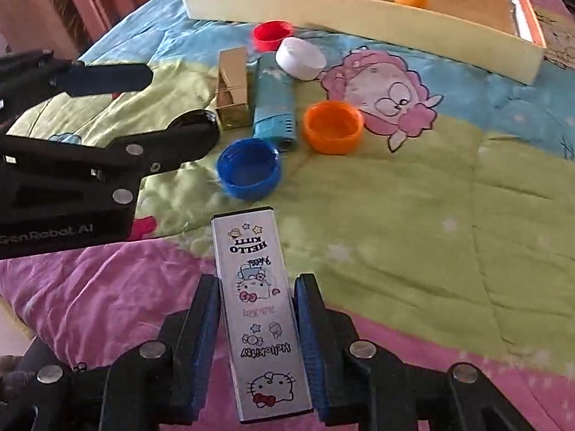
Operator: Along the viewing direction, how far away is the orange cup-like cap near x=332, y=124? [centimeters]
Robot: 17.9 cm.
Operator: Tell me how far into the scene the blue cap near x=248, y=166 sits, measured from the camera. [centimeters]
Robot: 17.4 cm.
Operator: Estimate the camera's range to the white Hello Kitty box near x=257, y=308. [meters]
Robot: 0.114 m.
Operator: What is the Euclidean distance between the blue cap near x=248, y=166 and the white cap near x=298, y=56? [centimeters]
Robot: 7.8 cm.
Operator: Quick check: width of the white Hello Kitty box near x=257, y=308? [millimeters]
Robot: 23 mm.
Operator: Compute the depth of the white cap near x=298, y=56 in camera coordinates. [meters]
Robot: 0.194 m.
